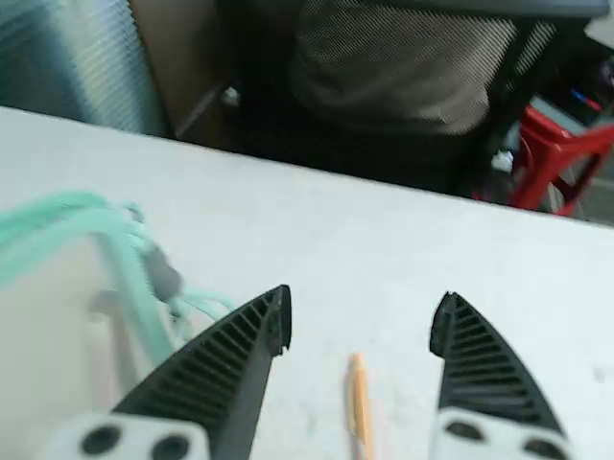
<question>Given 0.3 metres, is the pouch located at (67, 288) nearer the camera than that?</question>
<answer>No</answer>
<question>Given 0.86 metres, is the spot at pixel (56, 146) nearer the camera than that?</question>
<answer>Yes</answer>
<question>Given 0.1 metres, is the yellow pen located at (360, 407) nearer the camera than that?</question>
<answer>No</answer>
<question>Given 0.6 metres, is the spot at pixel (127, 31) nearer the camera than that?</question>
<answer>No</answer>
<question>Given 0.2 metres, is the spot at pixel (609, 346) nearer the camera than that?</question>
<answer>No</answer>
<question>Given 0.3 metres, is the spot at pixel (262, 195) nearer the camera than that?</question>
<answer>No</answer>
